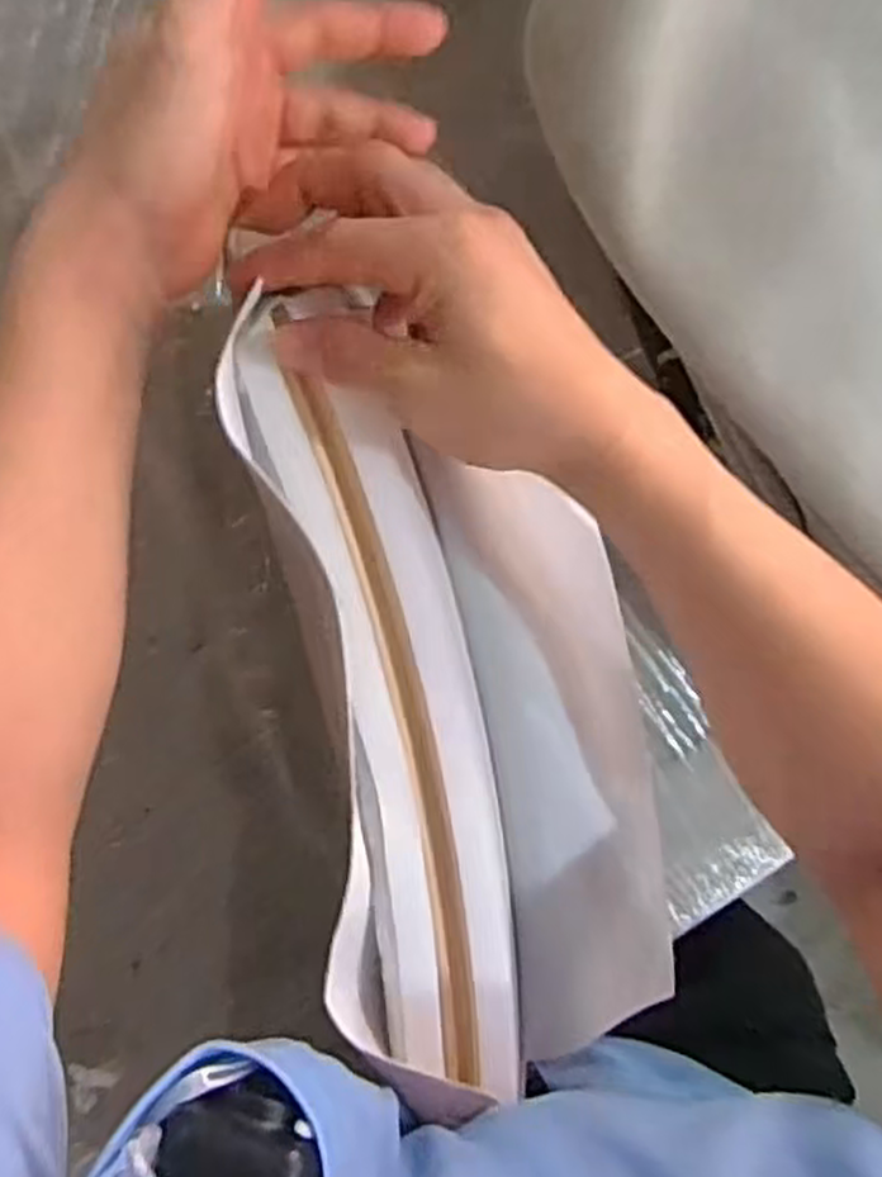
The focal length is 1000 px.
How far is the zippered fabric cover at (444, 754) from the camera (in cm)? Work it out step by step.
Endpoints: (353, 293), (503, 1104)
True size ≈ 35.9 cm
Size in the image = √((503 - 353)² + (1104 - 293)²) = 825 px
Depth = focal length · true size / size in the image = 1000 · 35.9 / 825 = 43.5 cm
